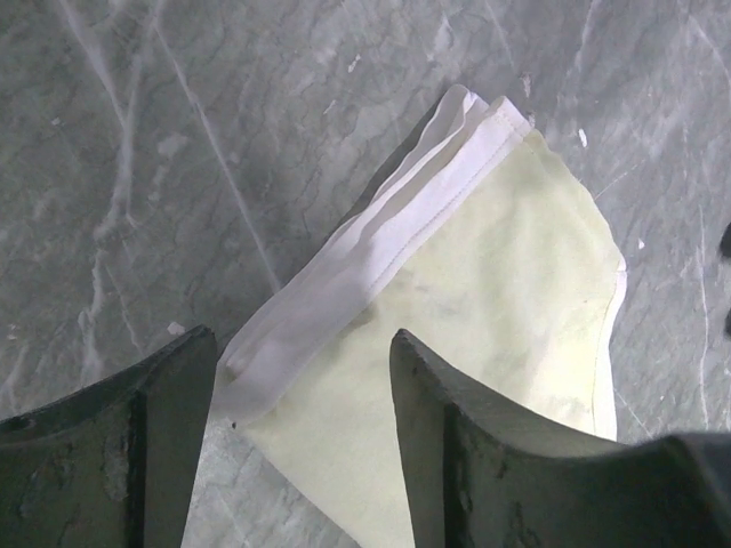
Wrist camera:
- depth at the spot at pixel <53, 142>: 4.9 inches
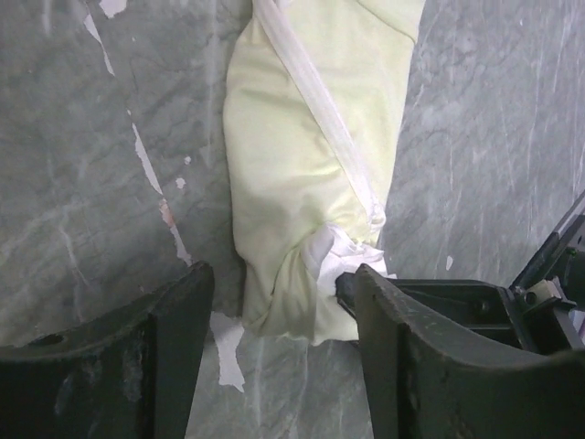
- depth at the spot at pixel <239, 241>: 6.2 inches
